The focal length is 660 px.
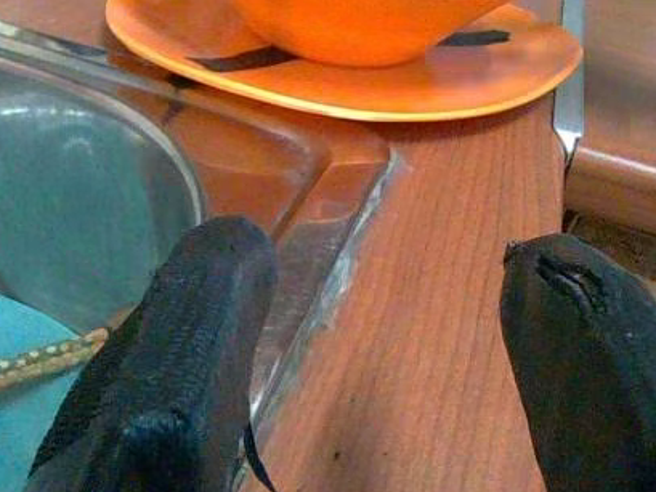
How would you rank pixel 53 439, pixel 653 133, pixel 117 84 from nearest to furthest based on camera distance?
1. pixel 53 439
2. pixel 117 84
3. pixel 653 133

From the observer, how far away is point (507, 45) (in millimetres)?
330

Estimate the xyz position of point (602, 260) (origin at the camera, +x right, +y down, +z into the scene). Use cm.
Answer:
(3.6, 0.2, 8.6)

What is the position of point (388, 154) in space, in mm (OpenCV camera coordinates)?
(23, -34, 242)

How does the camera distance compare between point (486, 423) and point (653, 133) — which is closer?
point (486, 423)

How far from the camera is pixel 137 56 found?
0.27 metres

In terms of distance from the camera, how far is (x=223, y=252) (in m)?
0.09

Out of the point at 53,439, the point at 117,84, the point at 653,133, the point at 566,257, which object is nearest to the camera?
the point at 53,439

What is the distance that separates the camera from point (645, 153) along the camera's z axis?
0.29 metres

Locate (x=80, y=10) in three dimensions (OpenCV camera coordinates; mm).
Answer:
(-124, -118, 316)

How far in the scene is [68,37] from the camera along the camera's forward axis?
0.29 meters

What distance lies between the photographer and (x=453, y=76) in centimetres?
29.7

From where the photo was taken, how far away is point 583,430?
2.96 inches

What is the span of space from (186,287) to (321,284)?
0.11 metres

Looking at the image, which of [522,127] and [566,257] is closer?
[566,257]

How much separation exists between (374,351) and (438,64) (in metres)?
0.18

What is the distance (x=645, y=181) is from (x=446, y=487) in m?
0.20

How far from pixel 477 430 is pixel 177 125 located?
154 millimetres

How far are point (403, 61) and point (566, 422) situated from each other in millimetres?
243

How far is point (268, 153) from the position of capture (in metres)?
0.24

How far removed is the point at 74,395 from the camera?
67 mm

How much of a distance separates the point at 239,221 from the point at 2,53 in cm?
21.9

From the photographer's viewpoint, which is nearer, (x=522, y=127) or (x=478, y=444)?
(x=478, y=444)
